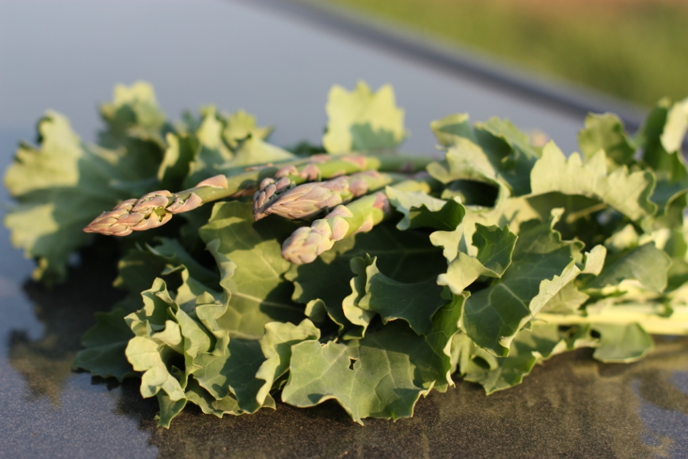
Estimate how far from the lens the asparagus spear located at <238, 188> is. (Unit: centimeters)
Answer:
Approximately 38.4 cm.
